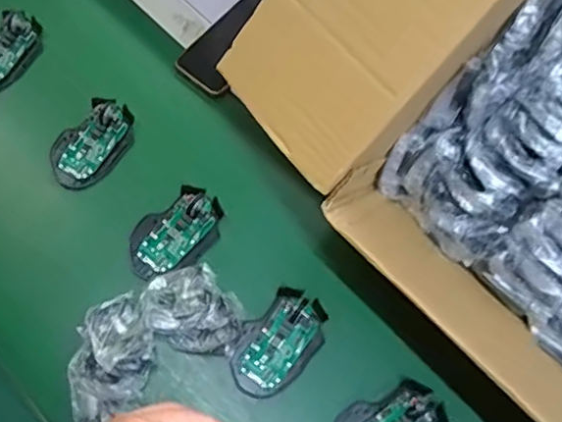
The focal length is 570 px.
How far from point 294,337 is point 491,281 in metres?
0.190

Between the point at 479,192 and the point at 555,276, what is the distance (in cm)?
9.3

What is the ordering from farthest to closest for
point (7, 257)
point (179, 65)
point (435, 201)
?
point (179, 65)
point (7, 257)
point (435, 201)

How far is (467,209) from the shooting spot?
1.767 ft

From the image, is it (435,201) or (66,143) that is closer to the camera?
(435,201)

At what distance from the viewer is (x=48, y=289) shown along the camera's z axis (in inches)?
25.91

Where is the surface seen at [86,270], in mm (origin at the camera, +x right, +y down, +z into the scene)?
(-243, 74, 684)

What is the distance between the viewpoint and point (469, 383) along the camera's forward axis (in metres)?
0.704

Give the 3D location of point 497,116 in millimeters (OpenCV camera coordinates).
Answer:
(178, -79, 522)

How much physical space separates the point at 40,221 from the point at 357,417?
408mm

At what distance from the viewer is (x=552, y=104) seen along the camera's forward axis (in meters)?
0.502

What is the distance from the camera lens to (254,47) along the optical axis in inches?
21.12

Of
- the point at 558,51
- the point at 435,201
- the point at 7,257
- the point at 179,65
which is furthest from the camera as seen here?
the point at 179,65

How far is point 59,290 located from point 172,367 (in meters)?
0.202

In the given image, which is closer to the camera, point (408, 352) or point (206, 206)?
point (206, 206)

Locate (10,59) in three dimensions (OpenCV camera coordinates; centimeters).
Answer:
(-33.4, -18.8, 67.2)

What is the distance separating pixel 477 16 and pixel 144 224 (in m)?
0.371

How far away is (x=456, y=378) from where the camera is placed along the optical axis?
0.710m

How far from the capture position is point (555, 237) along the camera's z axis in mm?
522

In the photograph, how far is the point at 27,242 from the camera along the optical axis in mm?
630

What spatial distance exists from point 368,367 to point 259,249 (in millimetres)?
210

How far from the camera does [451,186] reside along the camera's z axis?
544 millimetres

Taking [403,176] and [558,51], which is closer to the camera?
[558,51]
